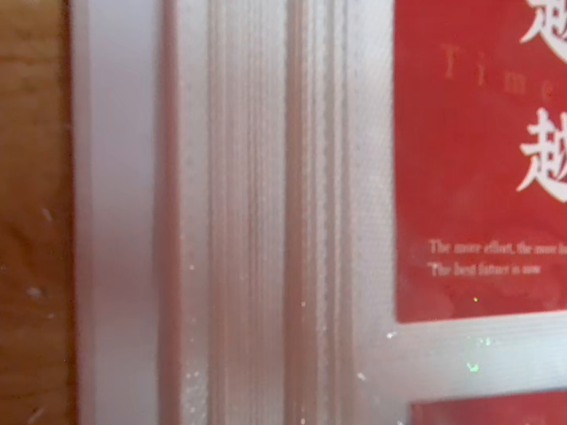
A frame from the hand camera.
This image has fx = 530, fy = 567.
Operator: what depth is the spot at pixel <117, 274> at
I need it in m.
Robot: That's 0.088 m.
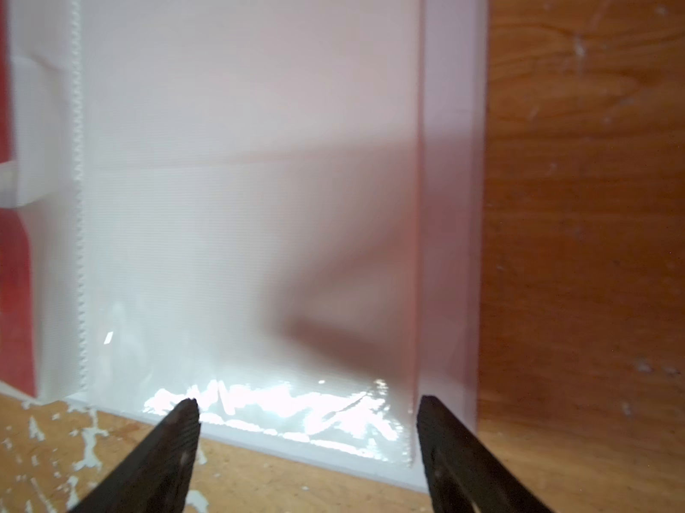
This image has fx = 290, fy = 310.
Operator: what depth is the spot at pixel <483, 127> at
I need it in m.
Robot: That's 0.111 m.
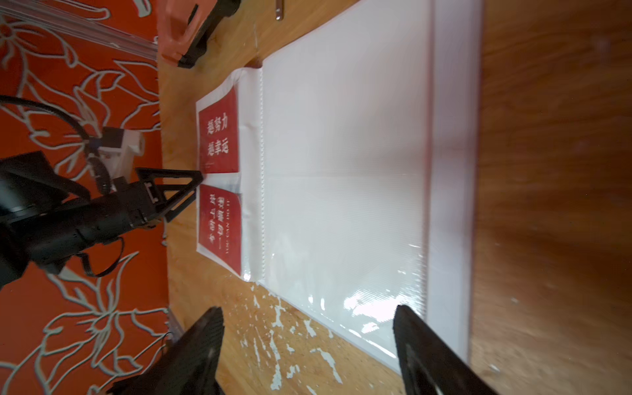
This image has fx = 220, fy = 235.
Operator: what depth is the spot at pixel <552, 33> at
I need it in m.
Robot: That's 0.093 m.
